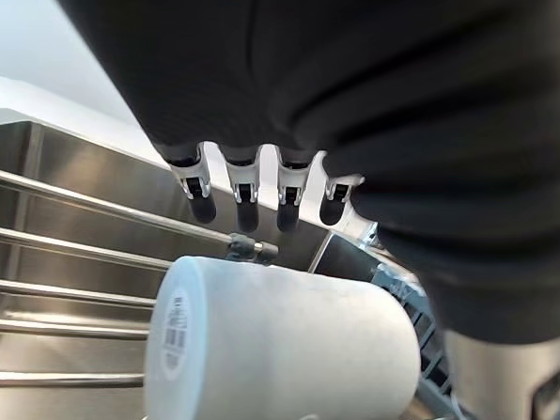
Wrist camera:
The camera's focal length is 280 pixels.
> Give the depth of the cup at (286, 357) relative to the camera. Roughly is fine.
100 millimeters
> Along the viewing direction, how far away is point (348, 398)? Roughly is fine.
111 millimeters
> Which one is deeper in the image, point (144, 74) or point (255, 163)?
point (255, 163)
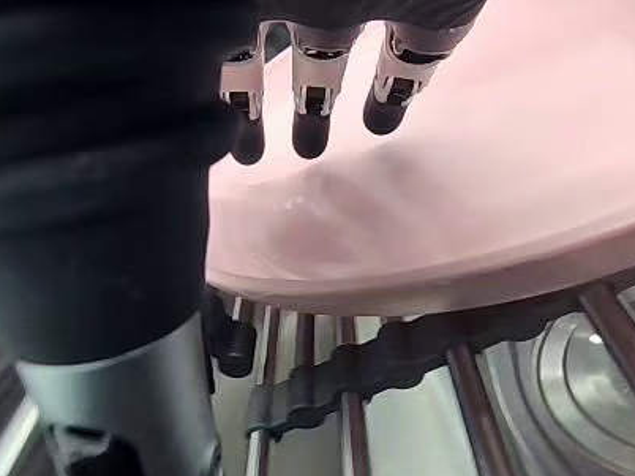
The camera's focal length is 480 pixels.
> Give the depth of point (430, 253) relative to the camera. Roughly is fine.
140 millimeters
> Along the viewing direction, how far away is point (114, 366)? Roughly is fine.
59 millimeters
> Which one is deeper in the image, point (507, 177) or point (417, 154)?
point (417, 154)
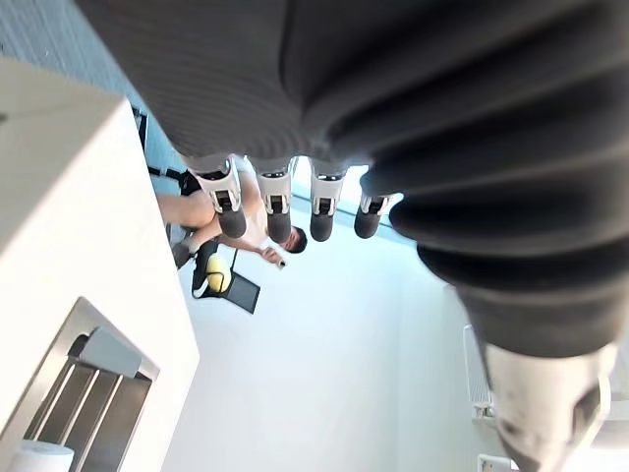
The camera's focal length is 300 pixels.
> Give the depth of point (297, 152) relative to the camera. Roughly is fine.
88 millimeters
> Along the viewing direction, how far away is point (375, 166)? Roughly is fine.
76 millimeters
> Which one is deeper in the image, point (348, 68) or point (224, 149)?
point (224, 149)
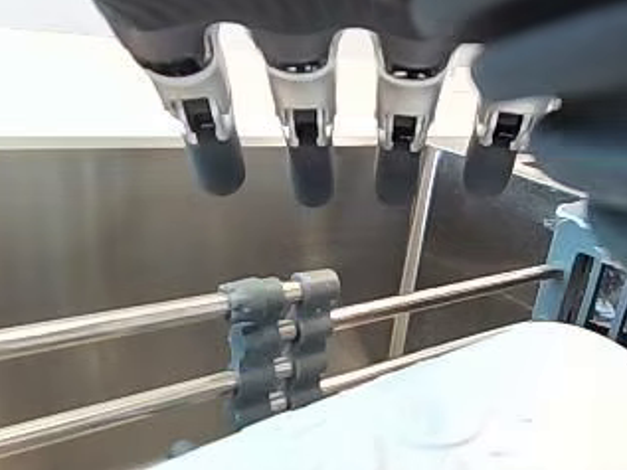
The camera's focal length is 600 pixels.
> Give the depth of point (200, 48) relative to the camera. Roughly is fine.
117 millimeters
> Along the viewing direction, how far away is point (475, 461)? Roughly is fine.
102 millimeters
> Which one is deeper in the image, point (507, 36) or point (206, 52)?
point (206, 52)
